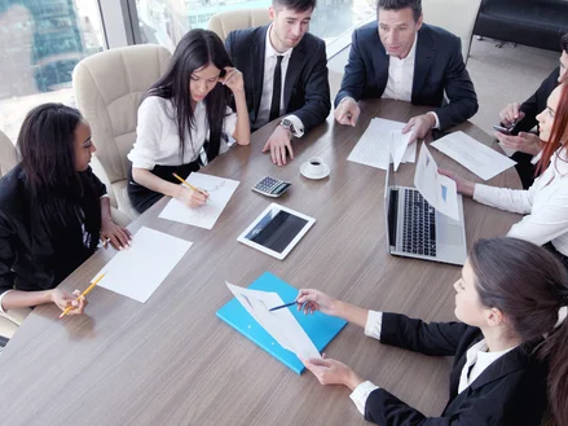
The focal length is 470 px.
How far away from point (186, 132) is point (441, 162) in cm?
105

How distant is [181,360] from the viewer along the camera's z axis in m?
1.12

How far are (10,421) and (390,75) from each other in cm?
221

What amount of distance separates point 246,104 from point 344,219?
0.88 meters

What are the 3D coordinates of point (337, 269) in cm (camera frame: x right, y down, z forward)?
(16, 17, 140)

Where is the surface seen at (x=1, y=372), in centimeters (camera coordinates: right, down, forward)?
(-67, 38, 108)

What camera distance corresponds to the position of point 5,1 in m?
2.11

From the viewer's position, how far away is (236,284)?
133cm

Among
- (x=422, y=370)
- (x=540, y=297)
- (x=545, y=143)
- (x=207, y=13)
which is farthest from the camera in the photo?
(x=207, y=13)

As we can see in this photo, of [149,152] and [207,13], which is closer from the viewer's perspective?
[149,152]

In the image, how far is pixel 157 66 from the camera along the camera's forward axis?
218cm

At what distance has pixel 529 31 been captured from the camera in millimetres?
4318

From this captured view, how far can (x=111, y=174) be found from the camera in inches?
86.2

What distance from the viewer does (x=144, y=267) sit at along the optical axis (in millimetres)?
1372

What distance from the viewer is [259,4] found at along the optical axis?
3816 mm

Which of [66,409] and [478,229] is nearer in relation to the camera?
[66,409]

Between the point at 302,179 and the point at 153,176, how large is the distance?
58 cm

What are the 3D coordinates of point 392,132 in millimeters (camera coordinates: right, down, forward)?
(486, -360, 2128)

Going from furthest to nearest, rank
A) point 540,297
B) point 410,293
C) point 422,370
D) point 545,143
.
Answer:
point 545,143
point 410,293
point 422,370
point 540,297

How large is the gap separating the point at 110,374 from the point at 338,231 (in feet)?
2.69

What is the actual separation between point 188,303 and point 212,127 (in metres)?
0.99

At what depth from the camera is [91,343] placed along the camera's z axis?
45.1 inches

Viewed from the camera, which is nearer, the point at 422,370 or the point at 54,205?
the point at 422,370
